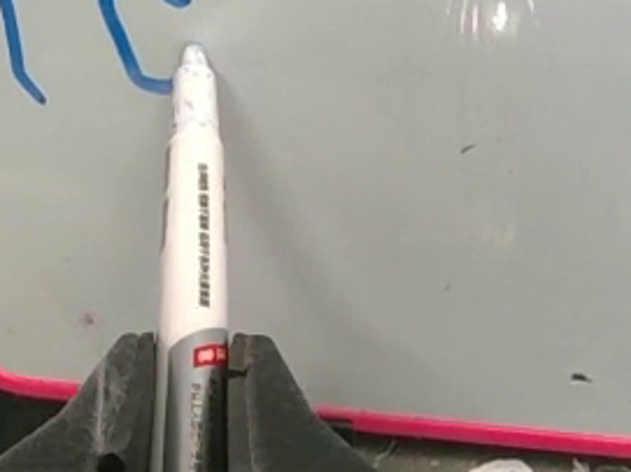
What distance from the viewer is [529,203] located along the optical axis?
7.90 inches

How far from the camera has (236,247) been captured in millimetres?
217

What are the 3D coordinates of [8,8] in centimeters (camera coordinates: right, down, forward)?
(-5.9, -4.4, 18.9)

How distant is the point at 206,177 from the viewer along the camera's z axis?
160 millimetres

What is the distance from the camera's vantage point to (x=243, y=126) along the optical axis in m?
0.198

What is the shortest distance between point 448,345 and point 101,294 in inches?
3.13

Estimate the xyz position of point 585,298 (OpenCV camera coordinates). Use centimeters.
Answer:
(5.5, 1.3, 21.3)

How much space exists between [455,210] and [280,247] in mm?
38

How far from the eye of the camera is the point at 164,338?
0.138 metres

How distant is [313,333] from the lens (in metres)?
0.229

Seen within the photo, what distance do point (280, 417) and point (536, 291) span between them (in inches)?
4.66

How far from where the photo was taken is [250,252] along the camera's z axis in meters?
0.217

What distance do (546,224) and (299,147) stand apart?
0.051 metres

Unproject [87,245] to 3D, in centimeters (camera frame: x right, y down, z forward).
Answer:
(-5.1, 0.2, 22.2)

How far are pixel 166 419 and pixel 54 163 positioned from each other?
100 mm

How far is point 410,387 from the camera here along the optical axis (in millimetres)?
235

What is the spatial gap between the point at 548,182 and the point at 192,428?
0.332 ft

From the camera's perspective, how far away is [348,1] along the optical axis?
0.180 metres
